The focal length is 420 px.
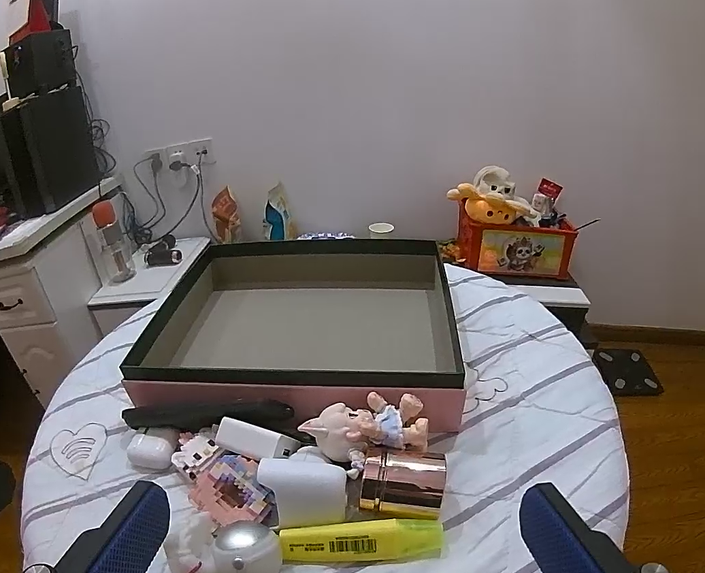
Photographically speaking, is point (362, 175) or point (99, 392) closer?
point (99, 392)

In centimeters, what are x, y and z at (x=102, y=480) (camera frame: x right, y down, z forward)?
(-20.6, 14.8, 27.1)

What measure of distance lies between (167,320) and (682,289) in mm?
1867

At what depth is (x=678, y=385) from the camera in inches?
50.41

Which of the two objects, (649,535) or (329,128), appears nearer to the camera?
(649,535)

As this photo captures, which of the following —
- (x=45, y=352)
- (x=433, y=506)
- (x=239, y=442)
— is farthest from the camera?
(x=45, y=352)

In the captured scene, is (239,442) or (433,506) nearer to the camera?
(433,506)

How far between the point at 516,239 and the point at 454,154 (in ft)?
1.110

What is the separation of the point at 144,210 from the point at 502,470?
56.74 inches

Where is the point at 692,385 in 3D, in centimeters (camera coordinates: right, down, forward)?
(141.0, 32.0, 127.8)

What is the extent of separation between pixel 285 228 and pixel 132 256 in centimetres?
56.3

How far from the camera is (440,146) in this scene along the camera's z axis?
4.076ft

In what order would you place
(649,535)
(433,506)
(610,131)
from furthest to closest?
(610,131), (649,535), (433,506)

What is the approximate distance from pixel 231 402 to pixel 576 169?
1.340 m

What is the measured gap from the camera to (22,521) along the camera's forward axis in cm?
23.4

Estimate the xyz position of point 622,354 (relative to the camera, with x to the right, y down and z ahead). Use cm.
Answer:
(109.7, 22.4, 143.7)

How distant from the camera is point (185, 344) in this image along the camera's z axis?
42.2 cm

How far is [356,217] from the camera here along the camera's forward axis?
1.372 m

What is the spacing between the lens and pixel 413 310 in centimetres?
45.8

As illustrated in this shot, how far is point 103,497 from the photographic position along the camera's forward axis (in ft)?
0.839

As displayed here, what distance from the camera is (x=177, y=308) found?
0.422 meters

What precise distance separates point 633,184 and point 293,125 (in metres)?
1.160

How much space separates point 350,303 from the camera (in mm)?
476
